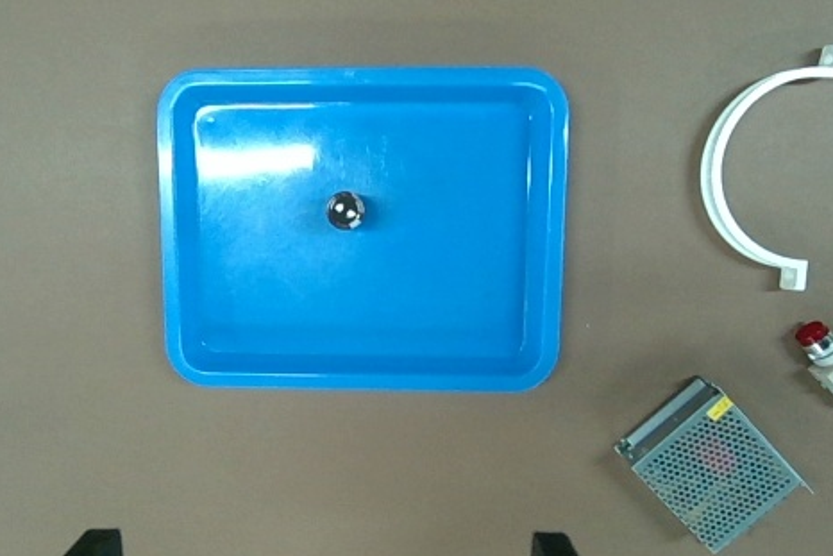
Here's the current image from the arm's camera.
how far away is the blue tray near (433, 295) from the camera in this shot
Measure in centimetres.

about 60.7 centimetres

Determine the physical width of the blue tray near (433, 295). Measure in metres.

about 0.332 metres

